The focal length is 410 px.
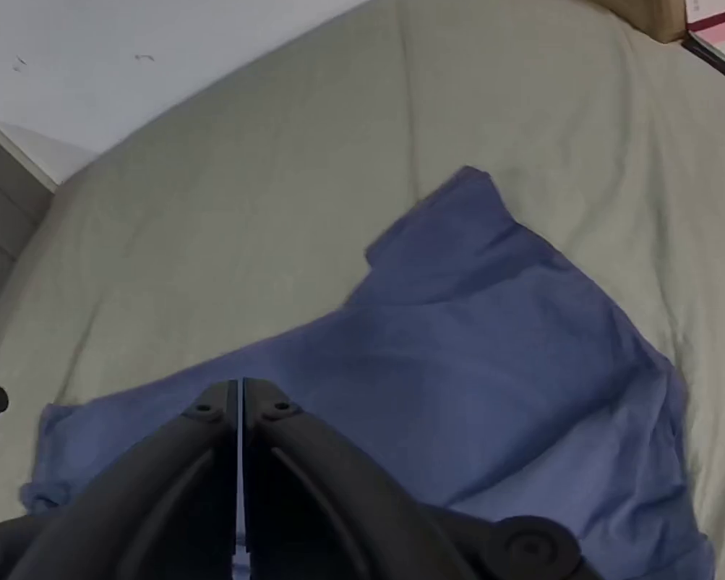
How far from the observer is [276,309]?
42.5 cm

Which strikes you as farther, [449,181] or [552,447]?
[449,181]

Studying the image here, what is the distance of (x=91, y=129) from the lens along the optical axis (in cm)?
96.3

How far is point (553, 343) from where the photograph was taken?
30.4 cm

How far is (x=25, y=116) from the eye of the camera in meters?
0.865

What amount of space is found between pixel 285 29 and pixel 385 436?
0.943 m

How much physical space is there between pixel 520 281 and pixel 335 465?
11.66 inches

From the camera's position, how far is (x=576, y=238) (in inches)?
13.47

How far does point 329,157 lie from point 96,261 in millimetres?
481

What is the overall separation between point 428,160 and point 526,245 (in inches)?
6.65

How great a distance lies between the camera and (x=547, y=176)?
386 mm

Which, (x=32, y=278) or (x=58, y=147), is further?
(x=58, y=147)

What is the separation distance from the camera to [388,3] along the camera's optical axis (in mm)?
757

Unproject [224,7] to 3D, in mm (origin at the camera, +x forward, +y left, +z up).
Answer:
(779, 294, 673)

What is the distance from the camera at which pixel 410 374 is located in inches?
12.93

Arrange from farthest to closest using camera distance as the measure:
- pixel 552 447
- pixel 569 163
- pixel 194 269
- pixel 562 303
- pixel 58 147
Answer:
1. pixel 58 147
2. pixel 194 269
3. pixel 569 163
4. pixel 562 303
5. pixel 552 447

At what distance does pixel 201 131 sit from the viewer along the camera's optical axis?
765mm

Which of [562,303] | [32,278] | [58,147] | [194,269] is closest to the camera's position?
[562,303]

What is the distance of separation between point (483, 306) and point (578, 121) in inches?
9.70

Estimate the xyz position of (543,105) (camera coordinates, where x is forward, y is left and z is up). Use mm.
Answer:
(433, -227, 199)

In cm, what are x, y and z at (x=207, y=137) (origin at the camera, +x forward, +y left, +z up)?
(73.9, 30.4, 30.6)

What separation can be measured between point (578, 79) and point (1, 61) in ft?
4.460

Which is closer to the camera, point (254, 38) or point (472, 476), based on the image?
point (472, 476)
